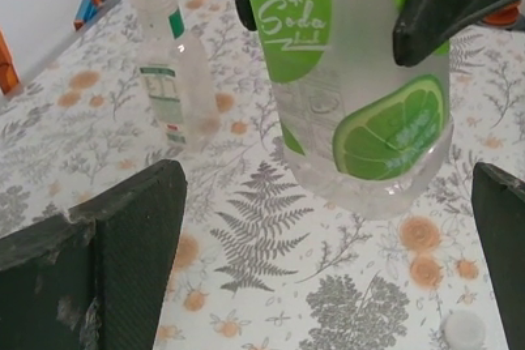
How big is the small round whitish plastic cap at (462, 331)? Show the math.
True size ≈ 3.6 cm
Endpoints: (449, 345), (477, 316)
Apparent size = √((477 − 449)² + (345 − 316)²) = 40 px
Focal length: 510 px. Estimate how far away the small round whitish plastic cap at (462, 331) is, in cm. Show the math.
Depth = focal length × true size / apparent size = 510 × 3.6 / 40 = 45.9 cm
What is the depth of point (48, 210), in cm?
53.9
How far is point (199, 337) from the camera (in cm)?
43.5
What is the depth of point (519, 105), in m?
0.638
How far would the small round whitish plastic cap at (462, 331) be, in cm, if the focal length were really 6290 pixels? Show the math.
Depth = focal length × true size / apparent size = 6290 × 3.6 / 40 = 566.1 cm
